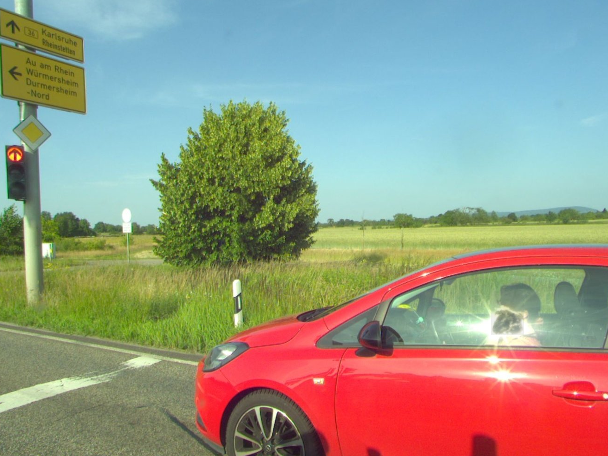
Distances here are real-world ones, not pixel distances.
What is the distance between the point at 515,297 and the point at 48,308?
9.12 m

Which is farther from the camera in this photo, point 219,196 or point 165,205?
point 165,205

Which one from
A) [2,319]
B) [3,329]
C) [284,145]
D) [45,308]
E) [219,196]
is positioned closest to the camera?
[3,329]

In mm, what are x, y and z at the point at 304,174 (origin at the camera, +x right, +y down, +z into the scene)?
(-50, -2177, 19393)

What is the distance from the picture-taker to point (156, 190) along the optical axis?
18.0 meters

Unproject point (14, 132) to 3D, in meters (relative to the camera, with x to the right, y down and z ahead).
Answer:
(-6.14, -1.96, 9.26)

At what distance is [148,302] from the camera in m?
8.14

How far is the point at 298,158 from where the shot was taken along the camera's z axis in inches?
749

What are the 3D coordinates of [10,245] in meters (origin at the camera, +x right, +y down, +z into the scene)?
(-19.36, 1.11, 28.65)

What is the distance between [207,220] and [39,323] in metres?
9.95

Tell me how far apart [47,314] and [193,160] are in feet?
32.4

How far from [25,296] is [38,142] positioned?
3.40 m

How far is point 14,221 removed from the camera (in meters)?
29.1

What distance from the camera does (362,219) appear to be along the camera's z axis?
3258 centimetres

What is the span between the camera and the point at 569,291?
2.43m

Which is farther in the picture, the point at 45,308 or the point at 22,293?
the point at 22,293

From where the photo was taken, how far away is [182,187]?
17.0 metres

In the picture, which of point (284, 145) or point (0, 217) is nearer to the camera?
point (284, 145)

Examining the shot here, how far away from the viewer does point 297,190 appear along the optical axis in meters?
18.9

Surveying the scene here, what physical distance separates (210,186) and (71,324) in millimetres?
10190

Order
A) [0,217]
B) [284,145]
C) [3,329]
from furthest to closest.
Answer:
1. [0,217]
2. [284,145]
3. [3,329]

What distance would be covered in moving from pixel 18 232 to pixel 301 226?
21.9 meters

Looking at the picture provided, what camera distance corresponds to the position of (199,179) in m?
17.0
